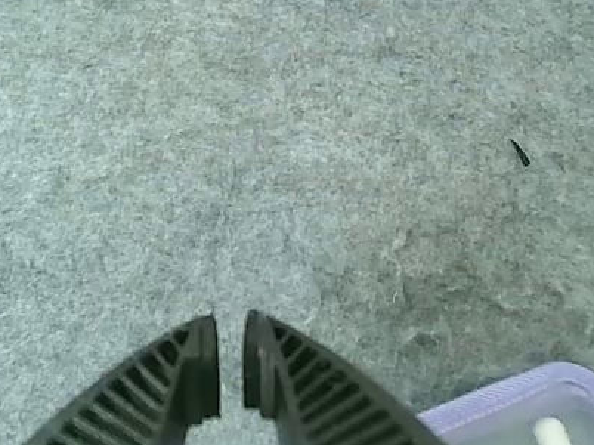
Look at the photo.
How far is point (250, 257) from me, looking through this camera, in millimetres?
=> 259 millimetres
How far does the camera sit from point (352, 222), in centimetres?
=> 26.2 centimetres
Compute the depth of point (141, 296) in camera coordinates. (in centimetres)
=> 25.3 centimetres
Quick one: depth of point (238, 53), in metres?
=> 0.268 metres
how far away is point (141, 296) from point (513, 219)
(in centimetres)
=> 14.8 centimetres
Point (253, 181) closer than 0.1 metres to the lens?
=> no
